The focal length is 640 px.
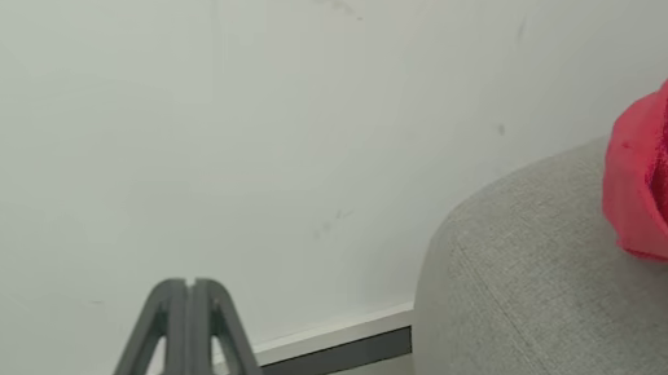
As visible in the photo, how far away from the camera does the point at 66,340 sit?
70.6 cm

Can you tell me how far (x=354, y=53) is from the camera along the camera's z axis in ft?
2.067

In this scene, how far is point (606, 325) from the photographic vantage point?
0.306 m

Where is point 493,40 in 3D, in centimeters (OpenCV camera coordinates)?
(14.3, -13.5, 65.0)

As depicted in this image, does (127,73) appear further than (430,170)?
No

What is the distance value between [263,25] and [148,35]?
0.107 meters

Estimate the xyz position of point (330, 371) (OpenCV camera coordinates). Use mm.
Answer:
(-4, 228, 782)

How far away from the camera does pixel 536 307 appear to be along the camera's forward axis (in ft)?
1.112

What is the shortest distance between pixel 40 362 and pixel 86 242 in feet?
0.614

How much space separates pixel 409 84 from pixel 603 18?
181mm

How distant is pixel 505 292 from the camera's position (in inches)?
14.22

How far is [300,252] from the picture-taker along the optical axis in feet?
2.327

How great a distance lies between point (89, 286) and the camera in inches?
26.86

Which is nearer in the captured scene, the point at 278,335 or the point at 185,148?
the point at 185,148

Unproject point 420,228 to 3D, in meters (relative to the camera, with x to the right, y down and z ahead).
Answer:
(0.090, 0.045, 0.720)

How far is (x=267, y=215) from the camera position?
68.3 cm

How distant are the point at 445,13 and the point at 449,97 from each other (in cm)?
8.0

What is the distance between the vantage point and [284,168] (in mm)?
665

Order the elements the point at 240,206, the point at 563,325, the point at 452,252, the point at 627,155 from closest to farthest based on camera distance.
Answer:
1. the point at 627,155
2. the point at 563,325
3. the point at 452,252
4. the point at 240,206

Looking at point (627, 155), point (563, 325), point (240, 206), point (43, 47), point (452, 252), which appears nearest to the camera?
point (627, 155)

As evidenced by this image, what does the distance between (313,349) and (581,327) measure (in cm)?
47.2

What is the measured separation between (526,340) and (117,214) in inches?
18.09

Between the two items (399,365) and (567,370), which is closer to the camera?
(567,370)
